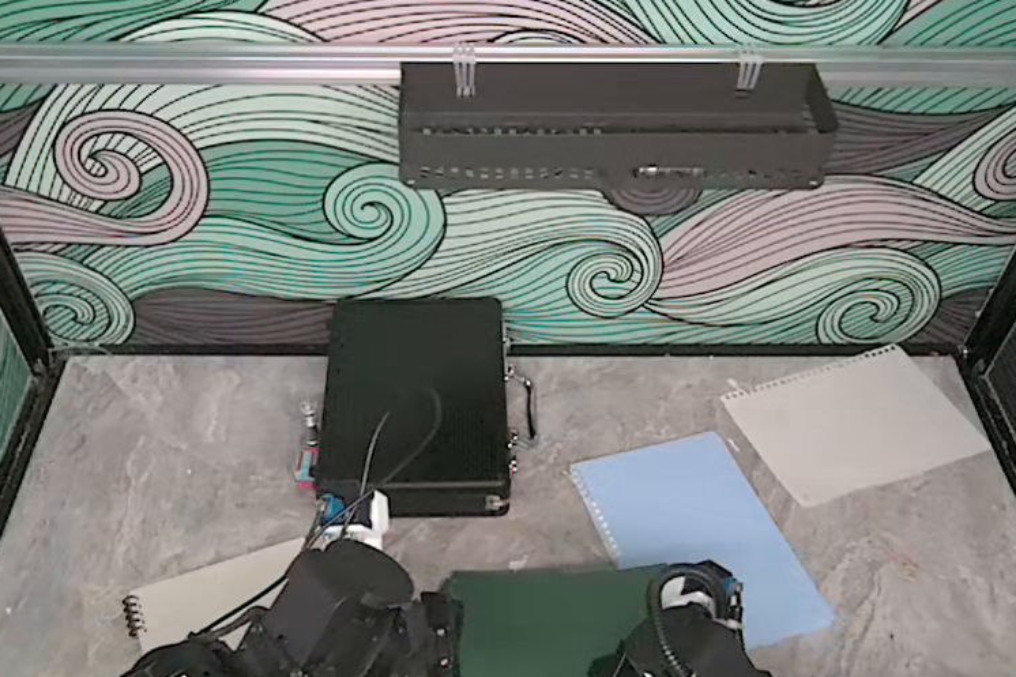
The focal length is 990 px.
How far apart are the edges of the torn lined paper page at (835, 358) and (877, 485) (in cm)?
18.8
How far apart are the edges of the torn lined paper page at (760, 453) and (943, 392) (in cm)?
25.4
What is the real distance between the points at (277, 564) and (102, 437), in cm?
28.5
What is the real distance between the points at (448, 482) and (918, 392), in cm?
60.7
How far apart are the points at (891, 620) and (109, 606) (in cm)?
79.0
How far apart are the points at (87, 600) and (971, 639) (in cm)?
89.1
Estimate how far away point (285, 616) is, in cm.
54.1
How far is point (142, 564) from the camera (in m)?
1.04
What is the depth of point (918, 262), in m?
1.20
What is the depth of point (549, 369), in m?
1.22
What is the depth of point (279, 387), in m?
1.21
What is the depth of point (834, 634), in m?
0.98
